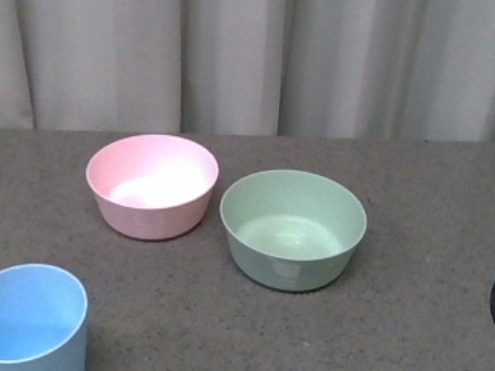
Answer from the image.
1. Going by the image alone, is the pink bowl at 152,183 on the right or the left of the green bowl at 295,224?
left
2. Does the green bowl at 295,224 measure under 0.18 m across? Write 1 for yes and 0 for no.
1
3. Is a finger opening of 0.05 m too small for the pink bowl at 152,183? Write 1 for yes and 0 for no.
1
